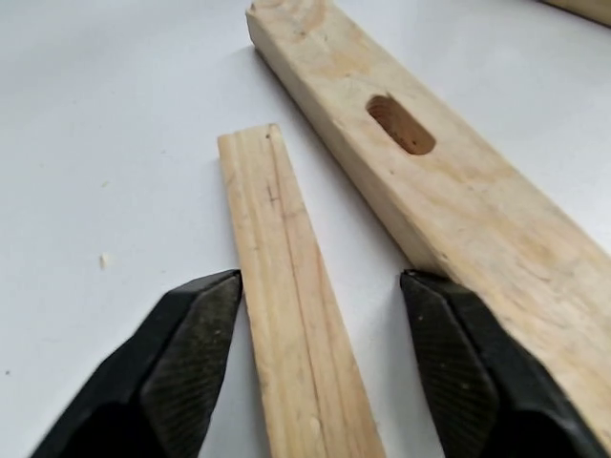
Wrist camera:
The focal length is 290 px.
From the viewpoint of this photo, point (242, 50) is 161 millimetres away.
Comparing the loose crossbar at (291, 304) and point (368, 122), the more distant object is point (368, 122).
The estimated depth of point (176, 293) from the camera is 70 millimetres.
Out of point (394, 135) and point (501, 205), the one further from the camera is point (394, 135).
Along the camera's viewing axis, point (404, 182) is 95 millimetres out.
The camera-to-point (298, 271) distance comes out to 91 millimetres.
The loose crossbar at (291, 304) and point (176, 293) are 32 millimetres apart.
